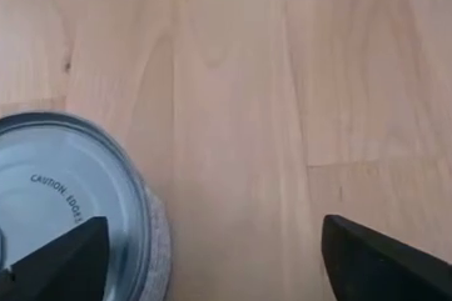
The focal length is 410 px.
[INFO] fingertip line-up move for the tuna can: 5.6 centimeters left, then 0.9 centimeters up
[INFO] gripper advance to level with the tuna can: 2.0 centimeters
